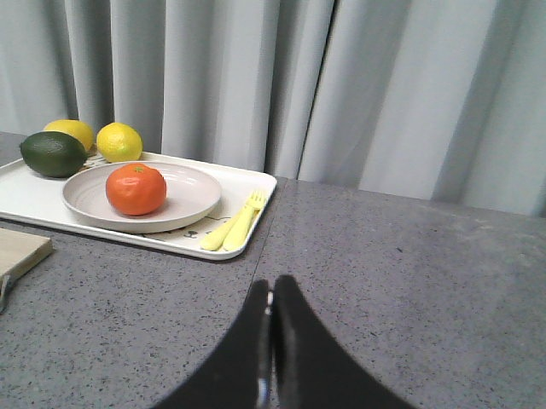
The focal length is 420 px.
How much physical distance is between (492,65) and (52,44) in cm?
70.8

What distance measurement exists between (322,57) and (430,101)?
0.18m

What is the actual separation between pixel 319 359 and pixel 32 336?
33.6cm

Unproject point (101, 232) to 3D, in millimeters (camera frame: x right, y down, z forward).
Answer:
(-194, 41, 467)

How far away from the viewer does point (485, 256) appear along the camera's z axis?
53.8cm

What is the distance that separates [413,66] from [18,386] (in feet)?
2.04

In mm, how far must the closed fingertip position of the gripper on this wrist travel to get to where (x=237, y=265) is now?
344

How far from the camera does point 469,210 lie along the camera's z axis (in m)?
0.68

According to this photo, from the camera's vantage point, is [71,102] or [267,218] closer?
[267,218]

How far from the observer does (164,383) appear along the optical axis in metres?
0.30

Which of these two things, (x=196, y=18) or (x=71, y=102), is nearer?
(x=196, y=18)

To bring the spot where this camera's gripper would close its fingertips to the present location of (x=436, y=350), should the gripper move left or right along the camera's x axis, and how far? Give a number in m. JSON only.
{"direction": "right", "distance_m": 0.139}

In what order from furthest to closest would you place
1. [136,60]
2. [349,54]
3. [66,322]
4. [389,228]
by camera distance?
[136,60] → [349,54] → [389,228] → [66,322]

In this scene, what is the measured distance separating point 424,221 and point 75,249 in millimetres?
467

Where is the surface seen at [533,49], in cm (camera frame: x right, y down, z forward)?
(37.1, -21.0, 60.7)

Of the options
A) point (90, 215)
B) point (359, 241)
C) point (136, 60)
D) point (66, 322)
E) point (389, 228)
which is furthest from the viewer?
point (136, 60)

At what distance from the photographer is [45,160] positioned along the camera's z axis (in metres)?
0.59

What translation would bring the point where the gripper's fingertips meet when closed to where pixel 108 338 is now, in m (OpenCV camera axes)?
(-0.135, 0.083, 0.220)

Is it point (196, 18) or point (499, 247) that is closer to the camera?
point (499, 247)

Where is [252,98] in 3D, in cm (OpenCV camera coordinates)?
(-3.8, -16.0, 68.9)

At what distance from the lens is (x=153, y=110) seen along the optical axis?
77.3cm

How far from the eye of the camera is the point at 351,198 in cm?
67.3

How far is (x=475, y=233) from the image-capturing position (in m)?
0.60

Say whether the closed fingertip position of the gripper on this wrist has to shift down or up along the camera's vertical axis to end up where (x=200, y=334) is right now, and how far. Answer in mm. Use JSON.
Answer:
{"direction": "down", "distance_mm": 85}

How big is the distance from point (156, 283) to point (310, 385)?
1.214 feet

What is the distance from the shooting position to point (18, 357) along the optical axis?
0.31m

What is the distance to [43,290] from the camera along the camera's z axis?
1.254 feet
